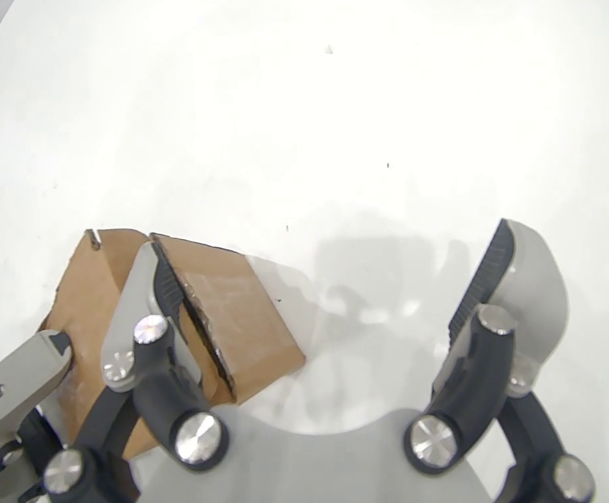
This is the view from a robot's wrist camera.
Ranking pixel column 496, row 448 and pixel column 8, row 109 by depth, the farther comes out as pixel column 8, row 109.
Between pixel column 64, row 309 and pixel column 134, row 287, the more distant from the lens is pixel column 64, row 309.
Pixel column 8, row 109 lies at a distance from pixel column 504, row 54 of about 50.0 cm.
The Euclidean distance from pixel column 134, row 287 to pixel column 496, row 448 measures 18.1 cm.
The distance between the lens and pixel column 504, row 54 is 18.7 cm.
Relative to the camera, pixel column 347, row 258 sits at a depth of 19.9 cm.
